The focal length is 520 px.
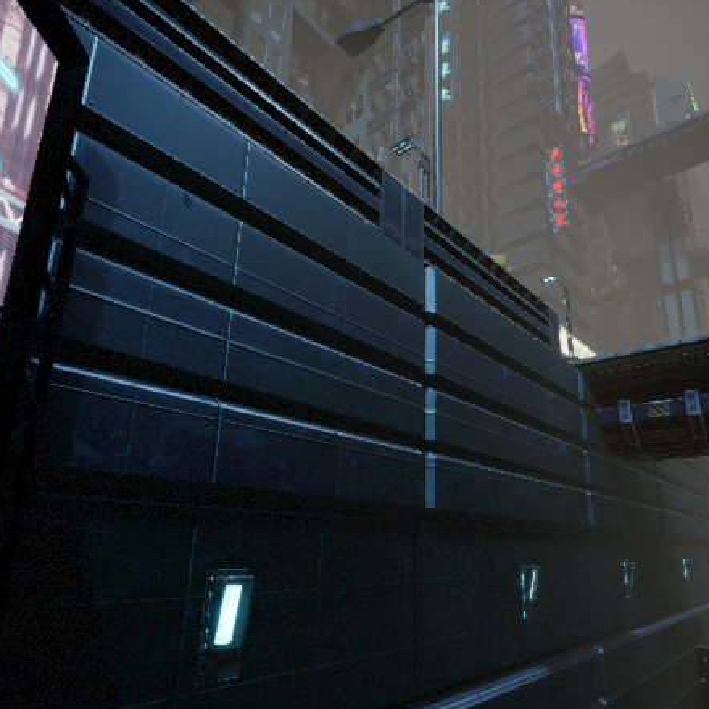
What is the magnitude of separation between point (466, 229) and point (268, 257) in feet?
163

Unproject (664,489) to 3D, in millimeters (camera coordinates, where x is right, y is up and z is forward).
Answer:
(9850, -4303, 15643)

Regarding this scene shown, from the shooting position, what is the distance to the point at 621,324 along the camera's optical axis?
199 feet

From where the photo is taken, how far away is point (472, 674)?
680 cm

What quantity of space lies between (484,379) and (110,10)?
6.44 m

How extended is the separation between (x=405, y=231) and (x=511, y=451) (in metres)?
4.01

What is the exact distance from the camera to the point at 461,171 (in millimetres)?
51002

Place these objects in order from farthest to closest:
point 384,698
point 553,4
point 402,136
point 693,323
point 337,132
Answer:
point 553,4 > point 693,323 > point 402,136 > point 337,132 > point 384,698

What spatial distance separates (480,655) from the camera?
704 cm

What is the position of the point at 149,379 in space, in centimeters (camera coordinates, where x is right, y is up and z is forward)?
(-173, -23, 442)

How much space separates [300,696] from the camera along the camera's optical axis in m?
4.74

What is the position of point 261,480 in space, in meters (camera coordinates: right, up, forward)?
(-0.86, -1.20, 4.74)

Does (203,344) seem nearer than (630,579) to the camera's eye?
Yes

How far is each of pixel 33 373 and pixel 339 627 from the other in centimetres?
384

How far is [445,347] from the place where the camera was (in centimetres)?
763

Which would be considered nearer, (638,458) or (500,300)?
(500,300)

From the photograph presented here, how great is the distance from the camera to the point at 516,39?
5420 cm

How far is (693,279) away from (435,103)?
5851 cm

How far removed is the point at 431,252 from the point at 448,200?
4852 centimetres

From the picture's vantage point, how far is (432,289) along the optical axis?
7.72 m

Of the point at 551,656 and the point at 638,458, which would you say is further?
the point at 638,458

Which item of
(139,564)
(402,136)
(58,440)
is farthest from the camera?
(402,136)

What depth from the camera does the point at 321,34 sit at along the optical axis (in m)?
31.9
